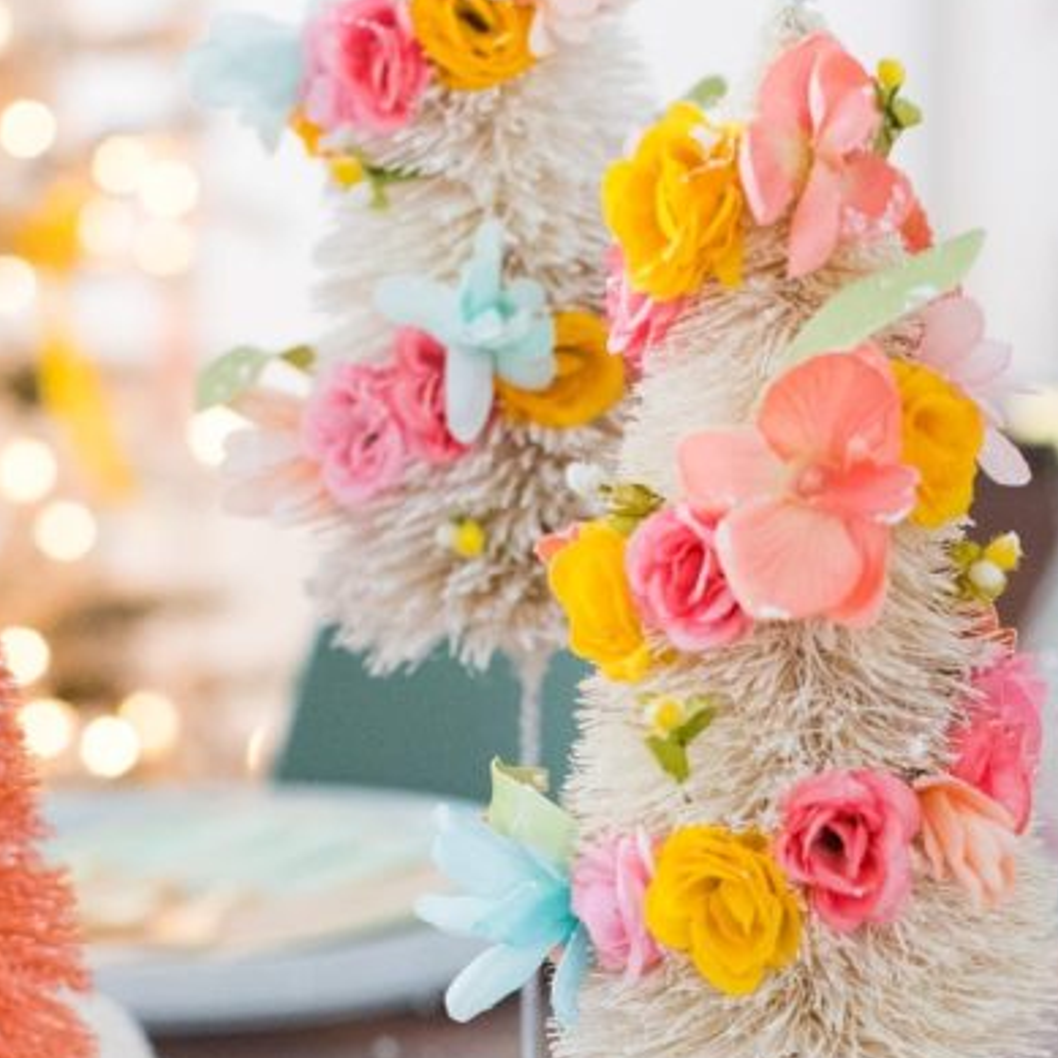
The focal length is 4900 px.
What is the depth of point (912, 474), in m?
0.845
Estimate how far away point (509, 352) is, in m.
1.002
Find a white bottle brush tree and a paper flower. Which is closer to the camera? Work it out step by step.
White bottle brush tree: at (450, 129), depth ~ 100.8 cm
Paper flower: at (806, 490), depth ~ 84.4 cm
Compare the depths: 84.4 < 100.8
Answer: paper flower
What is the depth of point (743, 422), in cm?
85.9
